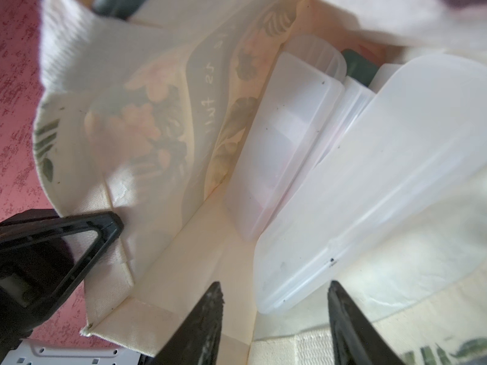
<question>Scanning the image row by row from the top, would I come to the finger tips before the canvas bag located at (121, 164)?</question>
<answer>no</answer>
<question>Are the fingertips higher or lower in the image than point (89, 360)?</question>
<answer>higher</answer>
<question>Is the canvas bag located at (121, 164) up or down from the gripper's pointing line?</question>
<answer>up</answer>
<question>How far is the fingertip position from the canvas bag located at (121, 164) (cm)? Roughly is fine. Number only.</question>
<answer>14</answer>
